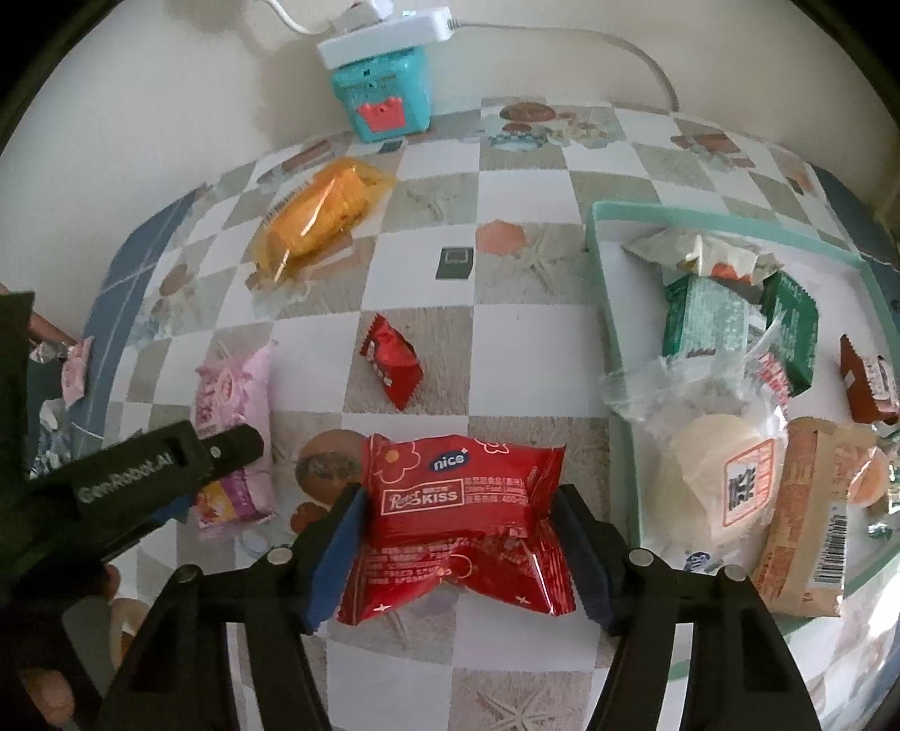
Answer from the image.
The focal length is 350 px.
### Grasp planning: width of the small red candy at <386, 348> (cm)? Return JSON.
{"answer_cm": 2.0}

### How far back from the lens is the red pack at <460, 509> (cm)? Return JSON.
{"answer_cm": 10.6}

### Not the pixel distance, the real one: how far is the small red candy at <386, 348> from the red pack at <460, 509> (cm)? Return JSON.
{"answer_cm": 8.6}

